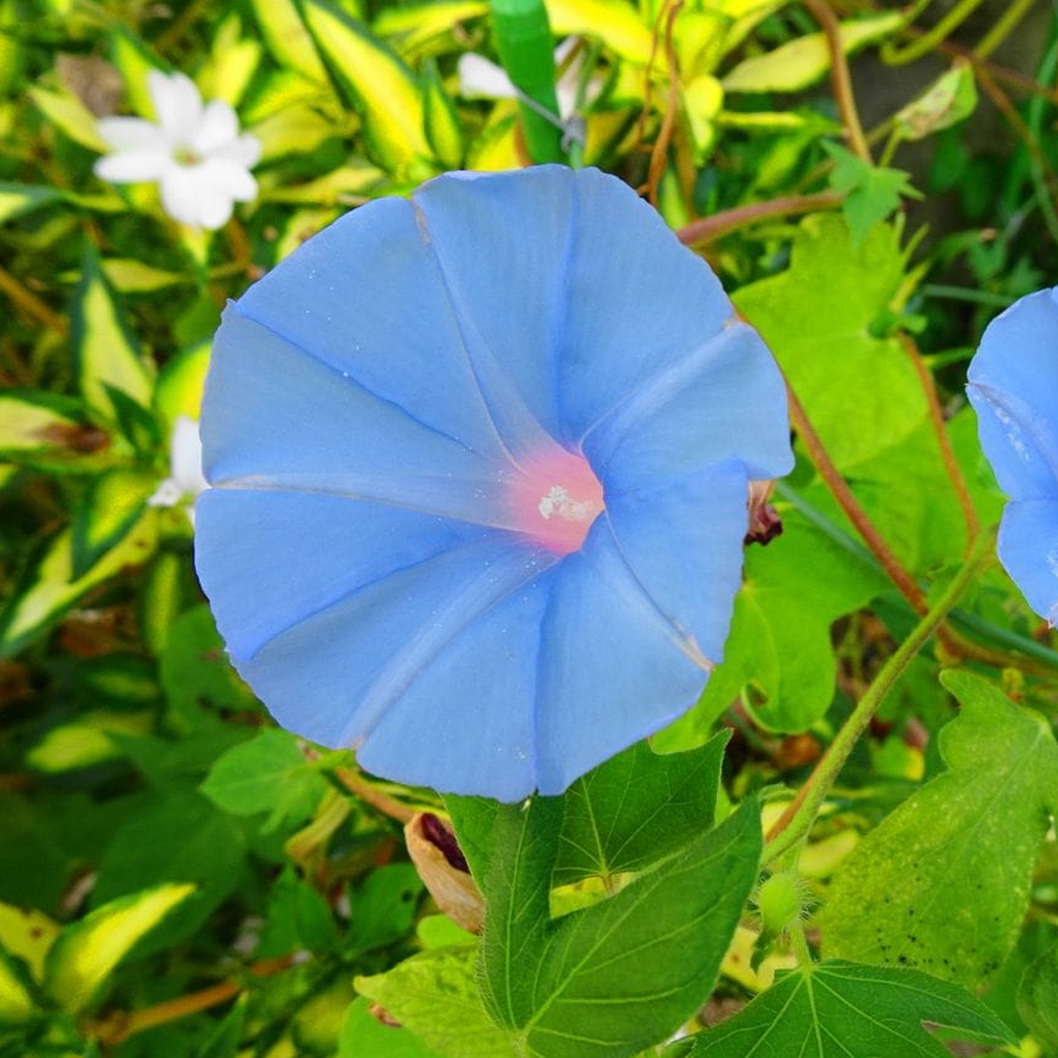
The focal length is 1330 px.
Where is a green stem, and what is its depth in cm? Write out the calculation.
Position in the image: (861, 719)
Edge pixels: (763, 865), (979, 548)
Apparent span = sqrt((979 - 763)^2 + (865 - 548)^2) = 384 px
Actual span ≈ 5.1 cm
Depth = focal length * actual span / apparent span = 1330 * 5.1 / 384 = 17.7 cm
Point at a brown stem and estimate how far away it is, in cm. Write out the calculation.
Position in the image: (853, 507)
Edge pixels: (786, 385), (921, 615)
Apparent span = sqrt((921 - 786)^2 + (615 - 385)^2) = 267 px
Actual span ≈ 4.1 cm
Depth = focal length * actual span / apparent span = 1330 * 4.1 / 267 = 20.4 cm
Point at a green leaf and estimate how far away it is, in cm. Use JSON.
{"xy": [978, 850], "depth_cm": 18.3}
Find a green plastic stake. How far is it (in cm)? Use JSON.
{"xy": [529, 63], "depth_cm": 21.2}
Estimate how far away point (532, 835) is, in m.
0.146
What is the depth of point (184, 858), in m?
0.286
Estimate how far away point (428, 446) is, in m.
0.170
